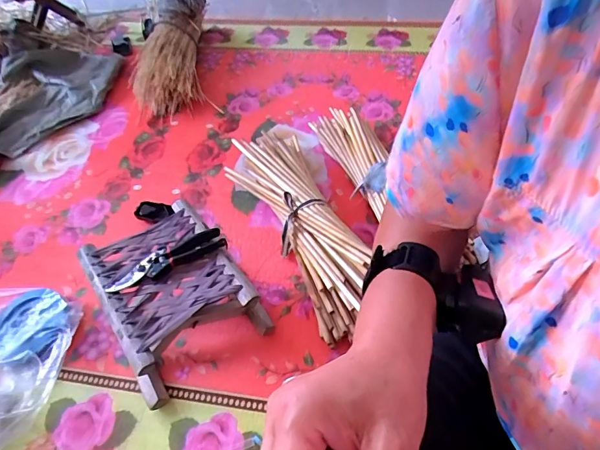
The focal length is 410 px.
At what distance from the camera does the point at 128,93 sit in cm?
122.7

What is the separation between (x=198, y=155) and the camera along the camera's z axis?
1.141 meters

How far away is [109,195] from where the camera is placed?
1064 millimetres

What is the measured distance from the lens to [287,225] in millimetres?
866

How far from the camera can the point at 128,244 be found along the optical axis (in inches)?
29.64

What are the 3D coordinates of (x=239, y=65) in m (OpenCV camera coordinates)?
(-0.218, -0.572, 1.479)

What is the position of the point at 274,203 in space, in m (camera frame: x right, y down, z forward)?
(-0.057, -0.046, 0.904)

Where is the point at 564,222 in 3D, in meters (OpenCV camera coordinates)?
(0.146, -0.002, 0.228)

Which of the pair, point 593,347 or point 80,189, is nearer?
point 593,347

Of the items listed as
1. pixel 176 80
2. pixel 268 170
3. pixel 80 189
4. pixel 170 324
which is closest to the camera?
pixel 170 324

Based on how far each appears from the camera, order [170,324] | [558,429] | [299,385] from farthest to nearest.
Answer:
[170,324] > [558,429] > [299,385]

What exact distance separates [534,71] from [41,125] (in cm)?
131.6

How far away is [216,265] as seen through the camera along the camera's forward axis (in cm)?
71.8

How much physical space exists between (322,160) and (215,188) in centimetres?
30.2

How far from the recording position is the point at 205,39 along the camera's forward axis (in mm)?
1543

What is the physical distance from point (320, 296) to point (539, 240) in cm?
55.1

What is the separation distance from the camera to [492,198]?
0.268 metres

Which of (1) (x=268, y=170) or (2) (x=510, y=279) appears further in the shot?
(1) (x=268, y=170)

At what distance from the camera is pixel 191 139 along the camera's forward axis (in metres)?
1.169

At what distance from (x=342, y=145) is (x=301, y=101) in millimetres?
314

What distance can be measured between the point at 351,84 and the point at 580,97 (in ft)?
4.129

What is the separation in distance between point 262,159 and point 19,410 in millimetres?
639

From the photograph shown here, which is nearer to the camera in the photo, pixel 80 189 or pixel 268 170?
pixel 268 170
